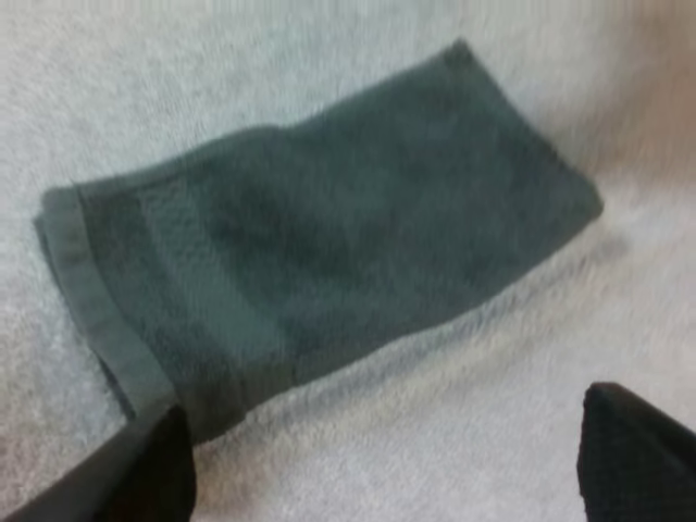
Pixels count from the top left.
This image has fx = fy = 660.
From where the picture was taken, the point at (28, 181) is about thirty-two centimetres away.
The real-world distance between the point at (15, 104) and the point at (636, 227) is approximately thirty-six centimetres.
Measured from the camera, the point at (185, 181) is thirty-four centimetres away.
